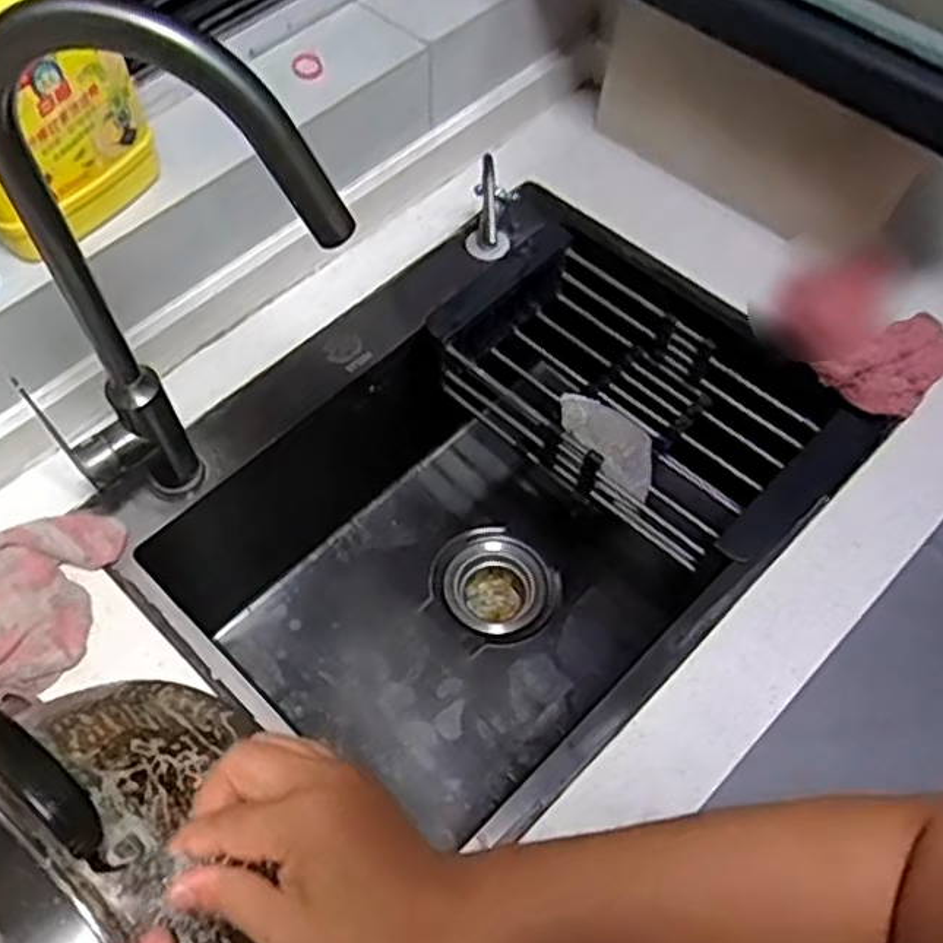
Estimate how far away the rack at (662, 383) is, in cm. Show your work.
Opposite edges: (469, 282), (802, 520)
Actual size ≈ 38.7 cm
Apparent size = sqrt((802 - 469)^2 + (520 - 282)^2) = 409 px
Focal length ≈ 850 px
Distance from the camera = focal length * actual size / apparent size = 850 * 38.7 / 409 = 80.4 cm
